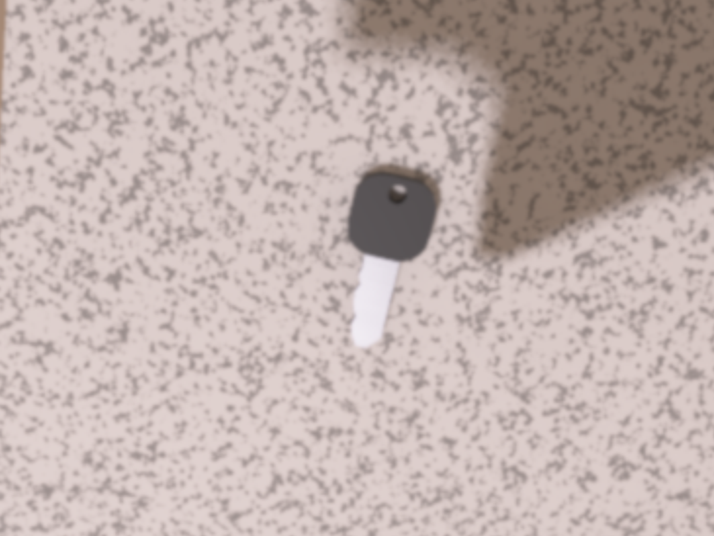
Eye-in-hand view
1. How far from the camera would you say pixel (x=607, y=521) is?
Looks like 22.3 cm.
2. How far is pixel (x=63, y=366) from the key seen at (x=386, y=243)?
It's about 8.3 cm.
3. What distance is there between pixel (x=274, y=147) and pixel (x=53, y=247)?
I'd say 5.6 cm.
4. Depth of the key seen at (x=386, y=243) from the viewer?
I'd say 19.9 cm.
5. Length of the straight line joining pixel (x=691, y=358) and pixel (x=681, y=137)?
5.2 cm or so.
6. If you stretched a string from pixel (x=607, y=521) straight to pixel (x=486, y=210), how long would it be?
Looks like 8.7 cm.
